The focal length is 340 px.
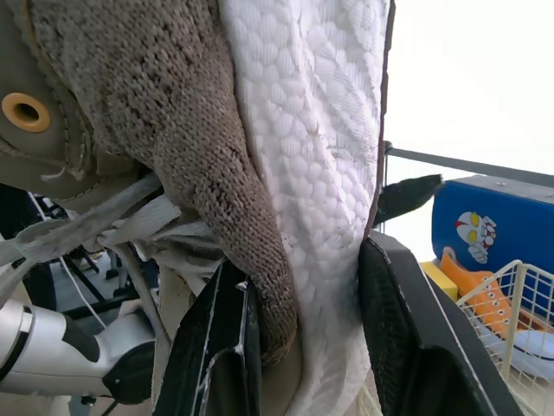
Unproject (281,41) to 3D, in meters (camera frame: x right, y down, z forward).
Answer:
(0.002, -0.034, 0.067)

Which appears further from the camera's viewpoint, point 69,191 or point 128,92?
point 69,191

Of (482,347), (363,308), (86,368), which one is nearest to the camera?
(482,347)

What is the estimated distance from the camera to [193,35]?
0.199 ft

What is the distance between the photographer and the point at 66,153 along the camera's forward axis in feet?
0.285

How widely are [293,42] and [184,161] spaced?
1.27 inches

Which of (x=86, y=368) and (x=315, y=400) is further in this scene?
(x=86, y=368)

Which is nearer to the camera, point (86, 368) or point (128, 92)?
point (128, 92)

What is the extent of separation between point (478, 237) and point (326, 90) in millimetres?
645

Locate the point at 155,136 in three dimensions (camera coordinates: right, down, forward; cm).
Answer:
(-2.3, -1.4, 6.5)

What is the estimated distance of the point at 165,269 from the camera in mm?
111

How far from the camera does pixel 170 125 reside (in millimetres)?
63

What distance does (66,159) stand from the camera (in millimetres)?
88

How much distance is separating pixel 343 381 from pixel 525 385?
0.475 metres

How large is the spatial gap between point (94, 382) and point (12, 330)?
0.285 feet

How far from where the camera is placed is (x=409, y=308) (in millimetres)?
64

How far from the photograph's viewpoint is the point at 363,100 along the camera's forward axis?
80 mm

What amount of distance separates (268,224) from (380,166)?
3.6 cm

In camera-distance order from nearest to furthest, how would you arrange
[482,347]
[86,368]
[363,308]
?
[482,347] < [363,308] < [86,368]

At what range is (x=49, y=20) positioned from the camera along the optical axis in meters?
0.061

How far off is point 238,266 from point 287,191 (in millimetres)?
20

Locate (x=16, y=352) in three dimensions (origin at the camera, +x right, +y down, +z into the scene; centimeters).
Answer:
(-21.1, 11.5, 27.5)

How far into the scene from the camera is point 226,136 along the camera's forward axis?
6.5cm
